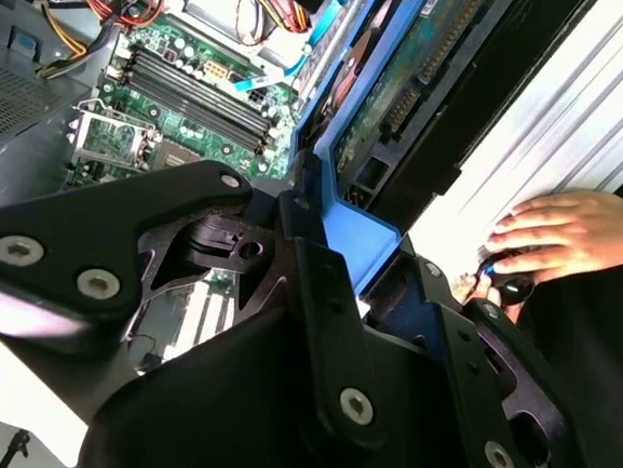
**Question:** Out of the spot at pixel (417, 317) and the spot at pixel (159, 219), which one is the farther away?
**Answer:** My answer is the spot at pixel (417, 317).

**Question:** From the camera's point of view, is the spot at pixel (254, 417) more than 0.03 m away?
**Answer:** yes

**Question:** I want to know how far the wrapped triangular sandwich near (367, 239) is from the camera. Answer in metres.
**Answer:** I can't spot any wrapped triangular sandwich.

